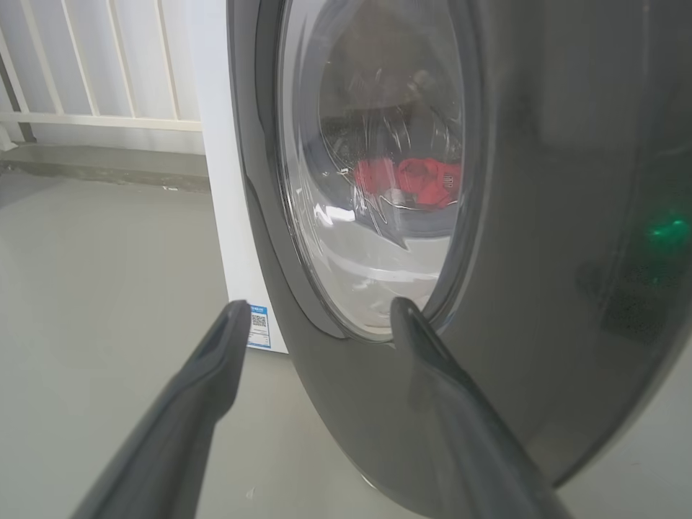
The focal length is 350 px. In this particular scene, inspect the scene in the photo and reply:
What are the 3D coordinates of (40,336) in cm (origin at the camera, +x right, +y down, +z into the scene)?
(-59.1, 14.8, 62.8)

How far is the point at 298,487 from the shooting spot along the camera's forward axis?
19.57 inches

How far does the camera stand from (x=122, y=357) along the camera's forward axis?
62.0 centimetres

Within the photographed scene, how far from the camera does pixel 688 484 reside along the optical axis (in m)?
0.60

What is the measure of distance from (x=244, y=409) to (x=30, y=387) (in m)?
0.36

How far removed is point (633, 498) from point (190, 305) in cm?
88.4

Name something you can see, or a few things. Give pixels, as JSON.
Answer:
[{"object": "white railing", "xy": [96, 121]}]

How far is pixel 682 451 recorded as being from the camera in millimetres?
659

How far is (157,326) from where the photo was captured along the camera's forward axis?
693 mm

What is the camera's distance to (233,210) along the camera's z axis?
542 mm

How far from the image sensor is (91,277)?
791mm

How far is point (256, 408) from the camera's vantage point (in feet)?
1.93

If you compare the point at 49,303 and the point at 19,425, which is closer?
the point at 19,425

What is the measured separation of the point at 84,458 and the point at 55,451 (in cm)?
4.5

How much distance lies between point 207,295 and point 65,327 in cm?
28.2

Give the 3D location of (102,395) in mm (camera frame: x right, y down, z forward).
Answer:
(-409, 229, 553)

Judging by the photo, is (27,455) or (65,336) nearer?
(27,455)
